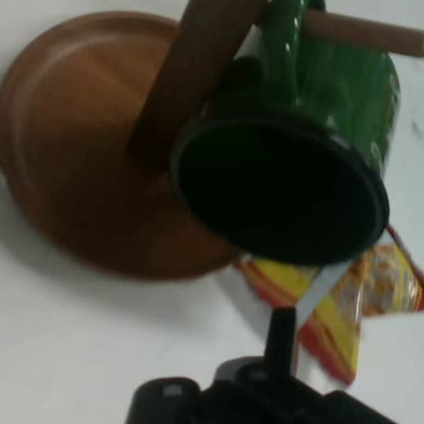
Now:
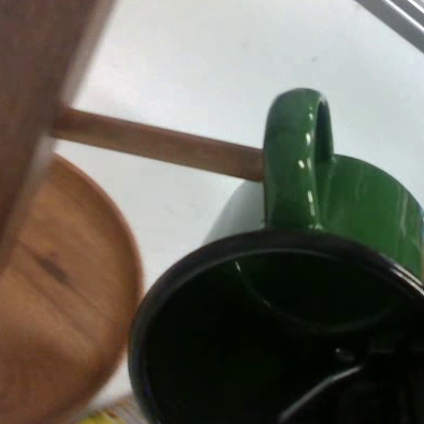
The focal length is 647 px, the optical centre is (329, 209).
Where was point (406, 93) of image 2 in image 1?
out of view
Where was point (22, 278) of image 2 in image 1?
hidden
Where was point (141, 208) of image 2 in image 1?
hidden
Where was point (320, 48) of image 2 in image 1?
out of view
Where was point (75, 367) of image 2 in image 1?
hidden
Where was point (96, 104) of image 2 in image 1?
out of view
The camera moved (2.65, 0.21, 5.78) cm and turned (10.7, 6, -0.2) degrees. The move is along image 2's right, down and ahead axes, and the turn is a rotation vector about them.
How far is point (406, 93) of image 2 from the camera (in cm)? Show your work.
Same point in image 1: out of view, so can't triangulate
Depth ≈ 53.7 cm
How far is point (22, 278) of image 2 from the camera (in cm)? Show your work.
Same point in image 1: hidden, so can't triangulate
Depth ≈ 28.8 cm
